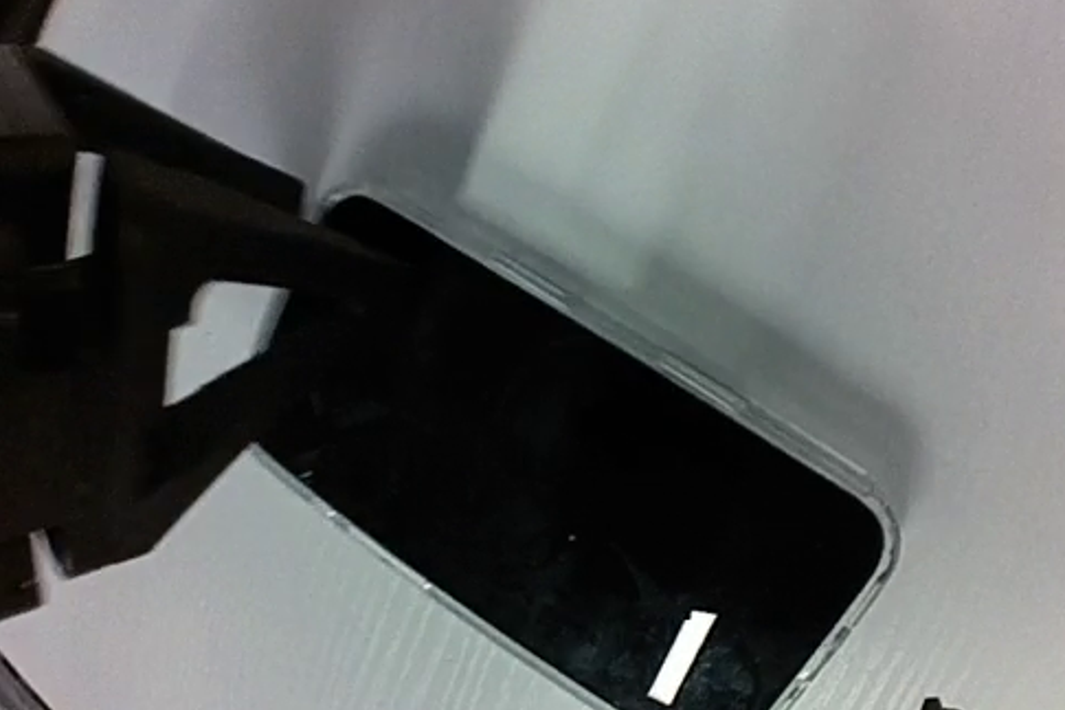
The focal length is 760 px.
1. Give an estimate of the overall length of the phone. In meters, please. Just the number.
0.126
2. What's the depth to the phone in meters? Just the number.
0.158
